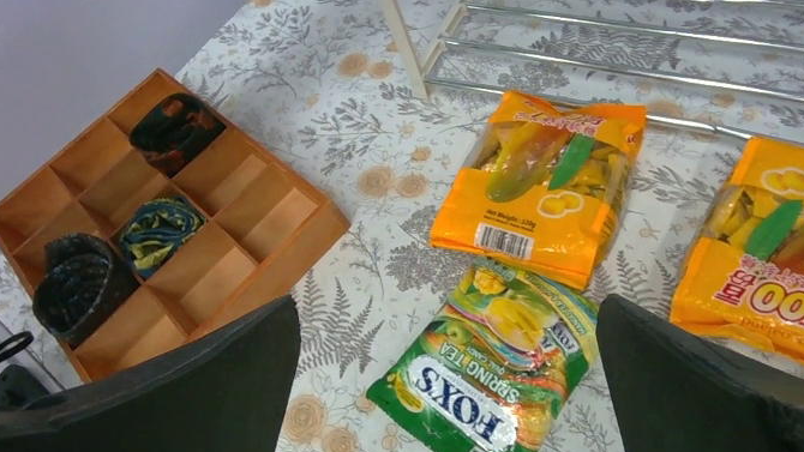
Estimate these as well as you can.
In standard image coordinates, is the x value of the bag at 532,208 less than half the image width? no
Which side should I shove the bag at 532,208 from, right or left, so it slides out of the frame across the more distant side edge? right
